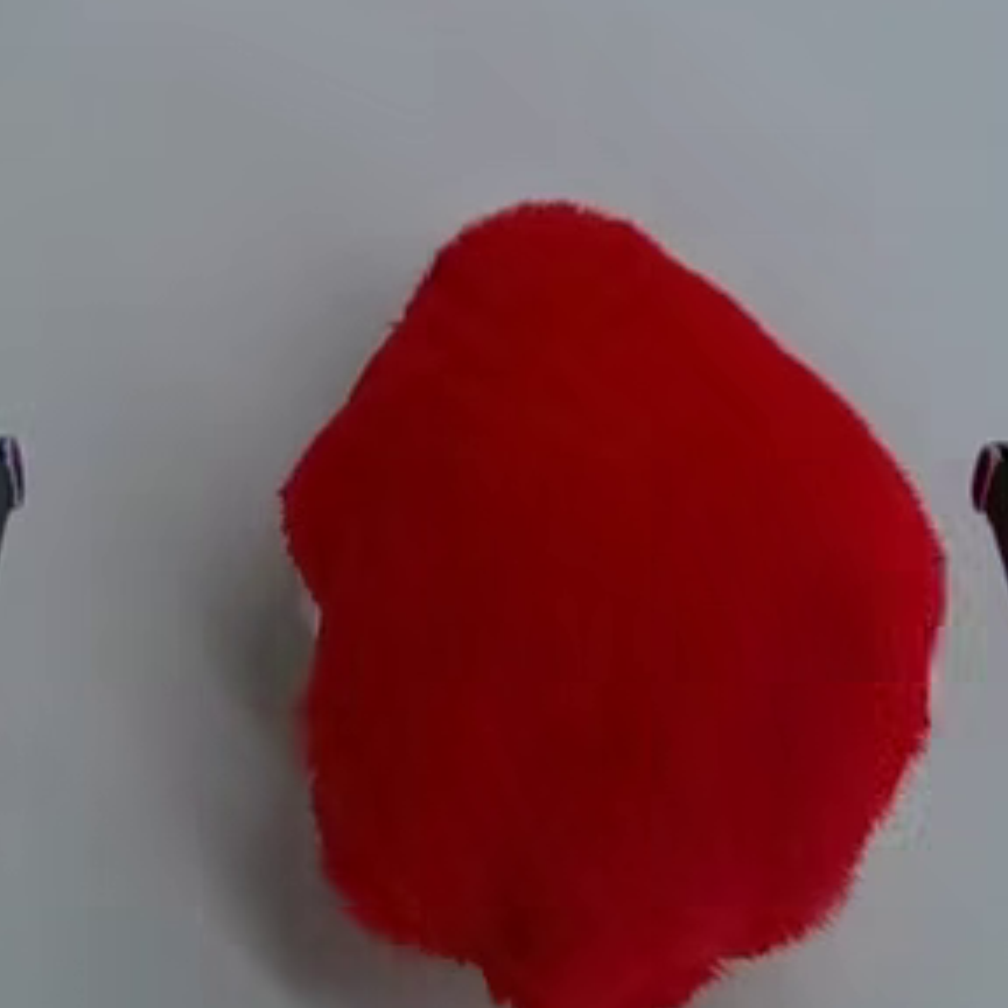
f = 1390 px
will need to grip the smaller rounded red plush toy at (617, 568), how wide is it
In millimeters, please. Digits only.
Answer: 62
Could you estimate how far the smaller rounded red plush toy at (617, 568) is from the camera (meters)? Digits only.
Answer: 0.119
